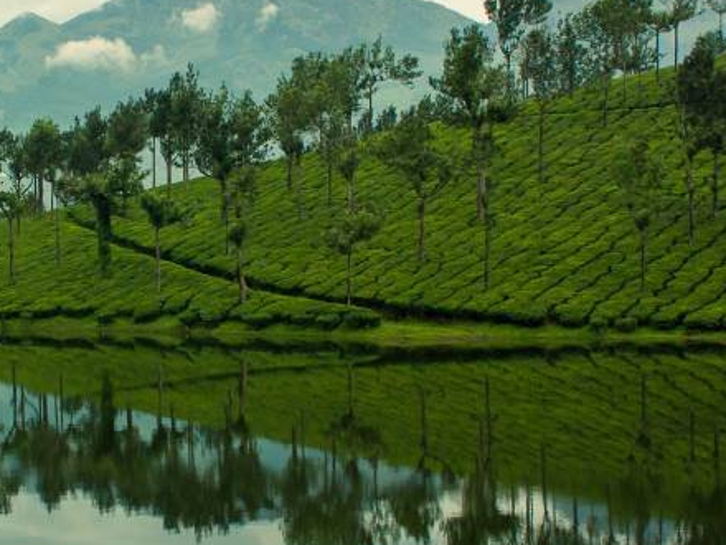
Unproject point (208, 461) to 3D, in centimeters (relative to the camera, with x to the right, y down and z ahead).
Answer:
(-579, 710, 4747)

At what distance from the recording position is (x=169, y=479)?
44492mm

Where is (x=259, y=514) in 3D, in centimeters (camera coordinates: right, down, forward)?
(-318, 746, 3906)

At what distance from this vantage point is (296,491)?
42159 millimetres

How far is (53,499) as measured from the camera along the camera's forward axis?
41960 mm

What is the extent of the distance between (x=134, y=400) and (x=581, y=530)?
33.9 metres

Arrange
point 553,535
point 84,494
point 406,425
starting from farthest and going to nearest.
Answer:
point 406,425 → point 84,494 → point 553,535

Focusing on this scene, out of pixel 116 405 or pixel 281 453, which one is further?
pixel 116 405

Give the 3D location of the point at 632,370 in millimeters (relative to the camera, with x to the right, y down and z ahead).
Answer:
(15367, 5619, 72412)

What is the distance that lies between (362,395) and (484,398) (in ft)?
21.4

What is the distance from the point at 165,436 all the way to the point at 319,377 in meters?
21.4

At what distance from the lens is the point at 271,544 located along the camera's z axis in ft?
118

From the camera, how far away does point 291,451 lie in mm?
49153

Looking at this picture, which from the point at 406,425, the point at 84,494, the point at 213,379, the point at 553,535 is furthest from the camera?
the point at 213,379

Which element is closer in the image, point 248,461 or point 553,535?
point 553,535

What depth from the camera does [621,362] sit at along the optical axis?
77102mm

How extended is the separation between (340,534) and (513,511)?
5.49 metres

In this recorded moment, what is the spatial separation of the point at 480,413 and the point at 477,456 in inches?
410

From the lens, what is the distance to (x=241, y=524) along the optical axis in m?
38.0

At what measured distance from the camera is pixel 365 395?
64.8 m

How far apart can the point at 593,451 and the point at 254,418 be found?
1714 centimetres

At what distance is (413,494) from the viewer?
135 feet

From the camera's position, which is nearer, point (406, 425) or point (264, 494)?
point (264, 494)
